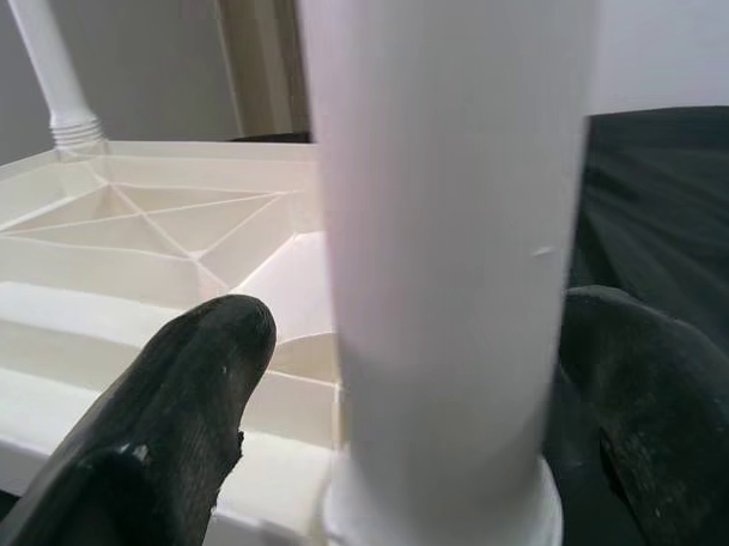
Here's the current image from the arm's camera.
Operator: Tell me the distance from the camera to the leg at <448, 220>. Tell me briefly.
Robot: I'd say 2.2 in.
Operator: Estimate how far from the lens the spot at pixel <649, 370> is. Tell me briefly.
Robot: 2.7 in from the camera.
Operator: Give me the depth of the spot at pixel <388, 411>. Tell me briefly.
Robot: 2.9 in, roughly.
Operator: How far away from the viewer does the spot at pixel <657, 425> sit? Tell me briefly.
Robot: Around 2.6 in.
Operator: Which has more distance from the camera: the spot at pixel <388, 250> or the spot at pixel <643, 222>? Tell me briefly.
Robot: The spot at pixel <643, 222> is more distant.
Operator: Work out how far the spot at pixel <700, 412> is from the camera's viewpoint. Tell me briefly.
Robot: Roughly 2.4 in from the viewpoint.
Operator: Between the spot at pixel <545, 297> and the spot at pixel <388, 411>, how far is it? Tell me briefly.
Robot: I get 1.2 in.
